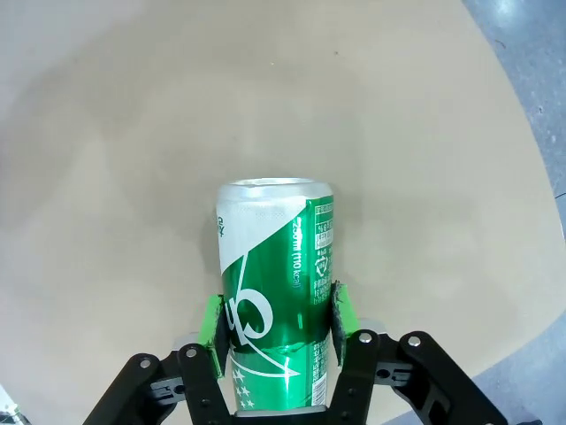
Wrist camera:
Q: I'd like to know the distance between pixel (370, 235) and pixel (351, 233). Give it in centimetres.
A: Straight line: 1 cm.
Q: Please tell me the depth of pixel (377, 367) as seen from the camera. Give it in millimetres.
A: I'd estimate 96 mm.
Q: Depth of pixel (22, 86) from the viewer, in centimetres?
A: I'd estimate 18 cm.
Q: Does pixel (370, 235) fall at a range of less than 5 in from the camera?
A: No.
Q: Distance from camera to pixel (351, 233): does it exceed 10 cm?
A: Yes.
